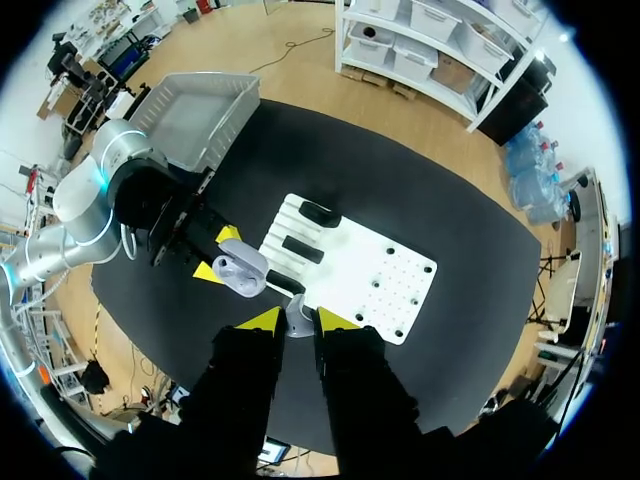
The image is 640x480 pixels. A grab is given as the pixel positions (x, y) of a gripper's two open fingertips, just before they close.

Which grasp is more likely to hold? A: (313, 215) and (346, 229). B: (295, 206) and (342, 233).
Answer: B

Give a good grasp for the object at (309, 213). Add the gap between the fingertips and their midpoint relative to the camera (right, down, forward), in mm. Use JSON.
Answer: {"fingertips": [[313, 230], [326, 205]], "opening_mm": 48, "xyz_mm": [21, -25, 342]}

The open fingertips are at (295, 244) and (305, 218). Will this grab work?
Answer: No

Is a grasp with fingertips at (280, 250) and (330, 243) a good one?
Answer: No

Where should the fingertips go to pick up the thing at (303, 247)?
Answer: [[283, 236], [327, 259]]

